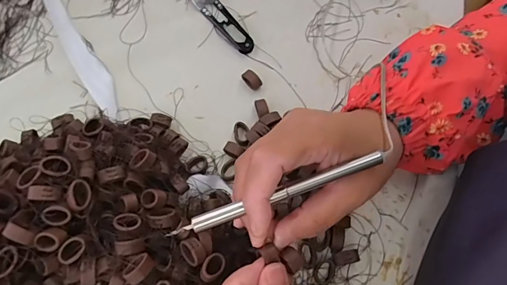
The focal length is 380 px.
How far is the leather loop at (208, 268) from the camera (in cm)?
27.3
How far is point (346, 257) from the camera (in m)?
0.305
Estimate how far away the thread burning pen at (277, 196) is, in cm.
23.1
